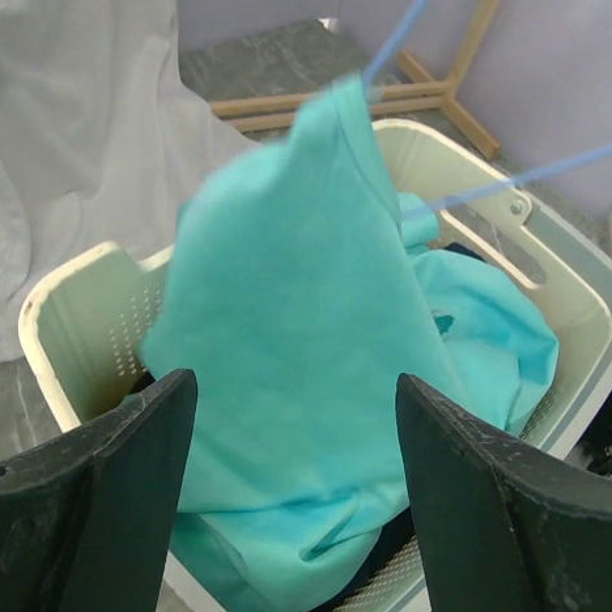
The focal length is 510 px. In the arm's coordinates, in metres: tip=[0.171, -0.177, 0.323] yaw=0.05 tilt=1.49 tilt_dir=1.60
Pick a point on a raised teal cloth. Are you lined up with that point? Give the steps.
Raised teal cloth: pixel (301, 300)
Spot straight below the gripper: (238, 540)
Gap right in the picture ≈ 0.016 m
Gap up in the picture ≈ 0.102 m
Picture right, in the arm's axes = (cos(yaw), sin(yaw)) = (cos(0.05), sin(0.05)) = (0.999, 0.050)
Picture up, in the arm's axes = (-sin(yaw), cos(yaw)) = (-0.050, 0.999)
Move = gap right × picture right + gap up × picture up = 0.016 × (0.999, 0.050) + 0.102 × (-0.050, 0.999) = (0.011, 0.103) m
Goal = tip + move = (0.171, -0.177) + (0.011, 0.103) = (0.182, -0.074) m
Length of the move = √(0.011² + 0.103²) = 0.104 m
Lined up (within 0.02 m)? 0.104 ≥ 0.02, so no
